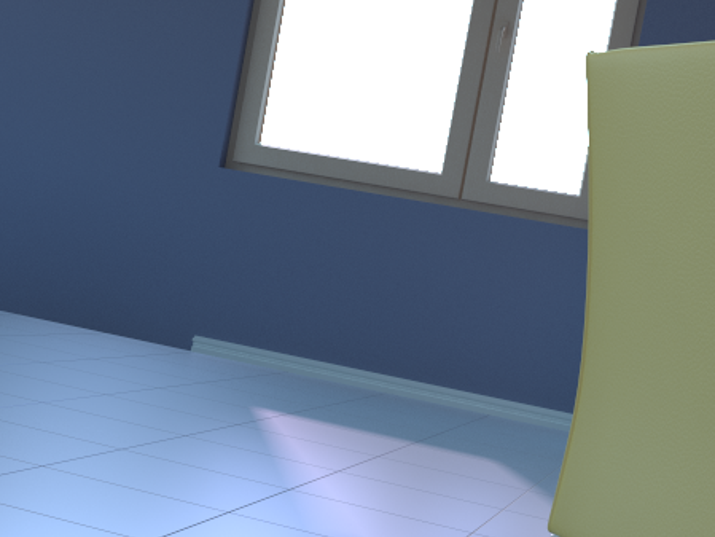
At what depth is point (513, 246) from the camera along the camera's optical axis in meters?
5.08

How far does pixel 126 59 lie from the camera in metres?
5.52

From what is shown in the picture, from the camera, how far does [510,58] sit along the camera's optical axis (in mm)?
5161

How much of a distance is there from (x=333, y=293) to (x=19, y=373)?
1.62 meters

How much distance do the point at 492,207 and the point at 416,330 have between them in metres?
0.53

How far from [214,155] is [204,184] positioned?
0.12 metres

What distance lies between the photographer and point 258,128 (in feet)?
17.8

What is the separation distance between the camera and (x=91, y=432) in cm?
315

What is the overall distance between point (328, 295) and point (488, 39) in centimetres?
110

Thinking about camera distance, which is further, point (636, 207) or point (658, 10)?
point (658, 10)

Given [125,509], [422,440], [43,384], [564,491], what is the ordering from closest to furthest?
[564,491] < [125,509] < [43,384] < [422,440]

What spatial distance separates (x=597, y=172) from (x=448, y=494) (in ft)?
7.25

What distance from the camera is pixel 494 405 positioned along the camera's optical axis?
5078mm

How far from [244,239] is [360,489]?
2.43 m

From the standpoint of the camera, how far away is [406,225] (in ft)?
17.0

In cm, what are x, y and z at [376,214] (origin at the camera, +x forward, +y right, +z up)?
(522, 7, 20)

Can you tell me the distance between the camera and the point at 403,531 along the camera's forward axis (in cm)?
269

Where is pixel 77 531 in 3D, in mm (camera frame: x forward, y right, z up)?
(2207, -443, -415)

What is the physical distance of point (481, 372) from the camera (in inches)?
201

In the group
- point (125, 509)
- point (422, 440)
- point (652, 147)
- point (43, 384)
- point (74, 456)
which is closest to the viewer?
point (652, 147)

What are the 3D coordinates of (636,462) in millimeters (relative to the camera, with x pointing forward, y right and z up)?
(1002, 197, -137)

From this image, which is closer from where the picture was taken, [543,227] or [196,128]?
[543,227]

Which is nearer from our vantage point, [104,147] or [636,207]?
[636,207]
